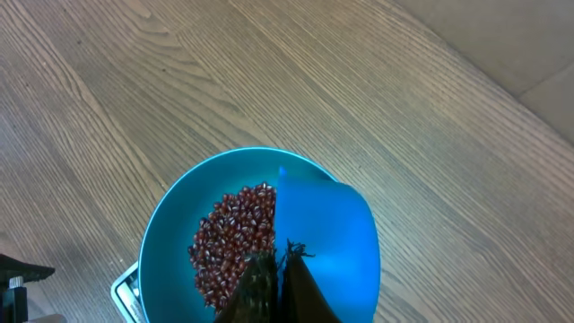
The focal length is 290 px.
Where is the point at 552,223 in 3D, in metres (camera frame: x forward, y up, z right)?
(0.306, -0.068, 0.285)

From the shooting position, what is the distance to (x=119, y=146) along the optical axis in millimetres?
337

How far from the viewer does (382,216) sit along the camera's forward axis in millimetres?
312

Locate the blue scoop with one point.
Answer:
(327, 238)

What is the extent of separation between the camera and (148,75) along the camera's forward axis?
1.185 ft

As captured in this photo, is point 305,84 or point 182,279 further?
point 305,84

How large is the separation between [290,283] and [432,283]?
28.4 centimetres

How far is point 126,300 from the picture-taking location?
0.280 metres

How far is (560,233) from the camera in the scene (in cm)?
30.3

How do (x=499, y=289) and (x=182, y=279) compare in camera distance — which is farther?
(x=499, y=289)

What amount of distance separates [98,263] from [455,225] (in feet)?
1.248

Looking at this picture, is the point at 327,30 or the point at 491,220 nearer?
the point at 491,220

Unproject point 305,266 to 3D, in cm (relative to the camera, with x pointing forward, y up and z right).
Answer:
(8.0, -2.9, 0.6)

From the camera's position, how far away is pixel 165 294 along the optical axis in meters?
0.221

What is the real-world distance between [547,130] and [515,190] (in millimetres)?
86

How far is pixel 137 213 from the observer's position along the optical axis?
31.7 centimetres

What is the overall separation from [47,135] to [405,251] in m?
0.430

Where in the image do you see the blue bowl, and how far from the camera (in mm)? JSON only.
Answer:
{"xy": [166, 247], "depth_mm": 231}

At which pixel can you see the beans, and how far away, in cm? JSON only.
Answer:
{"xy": [235, 238], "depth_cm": 25.7}

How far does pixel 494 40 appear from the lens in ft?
1.050
